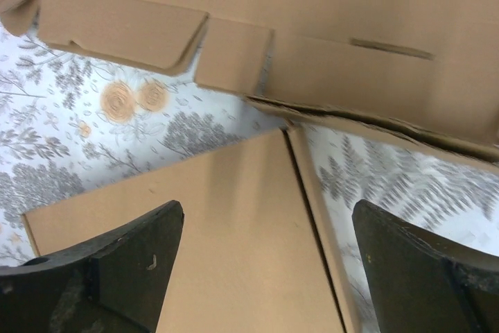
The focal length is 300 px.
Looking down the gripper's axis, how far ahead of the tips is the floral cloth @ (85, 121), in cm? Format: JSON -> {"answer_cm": 15.4}
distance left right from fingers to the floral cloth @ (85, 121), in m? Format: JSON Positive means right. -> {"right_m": -0.190}
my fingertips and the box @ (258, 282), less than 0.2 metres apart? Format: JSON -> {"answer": true}
